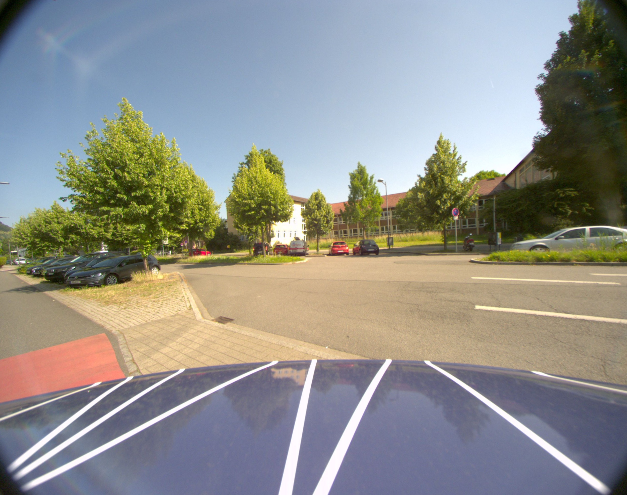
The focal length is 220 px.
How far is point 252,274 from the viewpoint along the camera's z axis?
1230 centimetres

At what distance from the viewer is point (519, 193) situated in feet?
81.6

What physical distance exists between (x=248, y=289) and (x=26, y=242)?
39.1 metres

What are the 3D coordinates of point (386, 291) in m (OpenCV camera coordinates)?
(2.16, 1.25, 6.64)

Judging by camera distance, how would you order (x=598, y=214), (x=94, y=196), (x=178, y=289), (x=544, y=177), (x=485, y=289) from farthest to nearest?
(x=544, y=177), (x=598, y=214), (x=94, y=196), (x=178, y=289), (x=485, y=289)

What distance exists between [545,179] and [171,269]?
133 feet

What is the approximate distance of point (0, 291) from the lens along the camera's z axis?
38.3 ft

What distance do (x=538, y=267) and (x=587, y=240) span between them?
12.8ft

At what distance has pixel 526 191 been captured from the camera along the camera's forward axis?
2419cm

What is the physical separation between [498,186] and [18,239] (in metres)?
78.5

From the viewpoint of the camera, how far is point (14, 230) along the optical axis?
2782cm

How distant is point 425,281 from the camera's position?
7.53 meters

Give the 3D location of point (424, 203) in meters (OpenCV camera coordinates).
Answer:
(7.86, -3.31, 15.72)

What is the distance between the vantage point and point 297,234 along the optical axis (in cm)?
6046

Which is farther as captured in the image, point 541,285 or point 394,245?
point 394,245

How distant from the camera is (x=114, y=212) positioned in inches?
364

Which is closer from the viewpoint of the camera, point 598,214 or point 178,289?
point 178,289

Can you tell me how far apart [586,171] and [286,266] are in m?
24.7

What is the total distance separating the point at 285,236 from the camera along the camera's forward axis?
5624 centimetres

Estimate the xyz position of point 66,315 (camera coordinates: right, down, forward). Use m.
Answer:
(-7.17, 1.88, 6.35)

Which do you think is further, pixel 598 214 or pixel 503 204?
pixel 503 204

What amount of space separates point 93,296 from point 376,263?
1272 cm

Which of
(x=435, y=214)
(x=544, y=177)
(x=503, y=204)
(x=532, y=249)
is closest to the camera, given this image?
(x=532, y=249)
